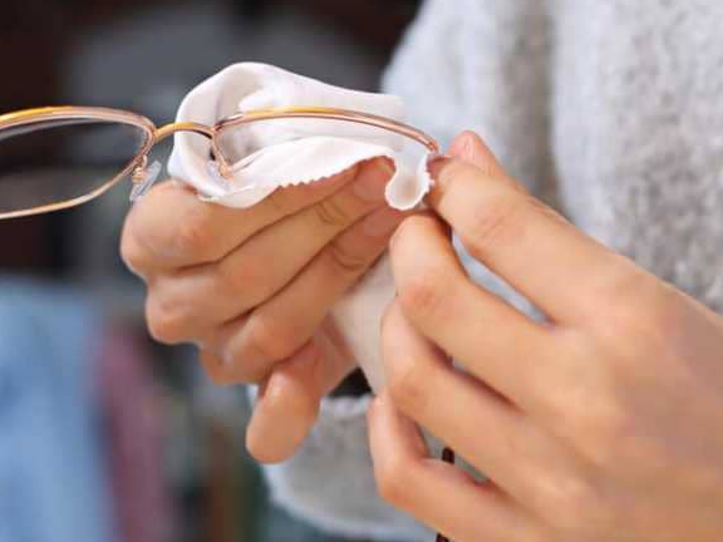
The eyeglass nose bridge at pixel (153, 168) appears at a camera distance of 0.573 m.
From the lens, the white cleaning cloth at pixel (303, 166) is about 0.546 m away.
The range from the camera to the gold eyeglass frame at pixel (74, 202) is 0.573 m.
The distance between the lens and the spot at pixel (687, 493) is 0.475 m.
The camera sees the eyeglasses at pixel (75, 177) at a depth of 0.593 m.
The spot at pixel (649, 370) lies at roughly 0.465 m from the camera.
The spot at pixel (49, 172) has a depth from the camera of 0.588 m.
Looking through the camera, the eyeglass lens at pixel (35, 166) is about 0.583 m away.
